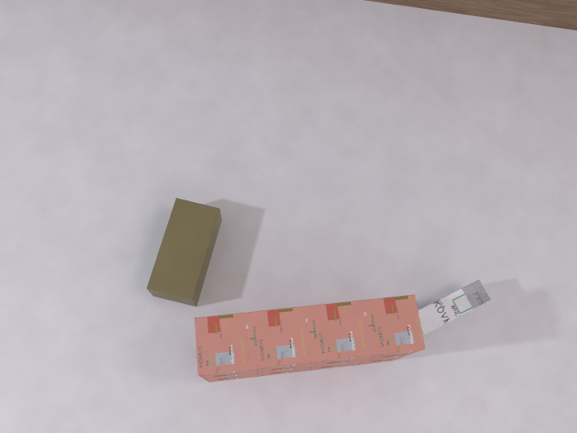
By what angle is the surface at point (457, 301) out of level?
0 degrees
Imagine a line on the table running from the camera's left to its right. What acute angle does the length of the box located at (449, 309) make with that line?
26 degrees
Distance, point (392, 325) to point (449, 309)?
15.3 cm
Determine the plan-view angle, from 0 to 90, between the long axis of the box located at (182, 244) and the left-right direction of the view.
77 degrees
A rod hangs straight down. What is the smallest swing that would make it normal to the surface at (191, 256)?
0 degrees
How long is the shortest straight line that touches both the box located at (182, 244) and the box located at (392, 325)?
4.2 cm
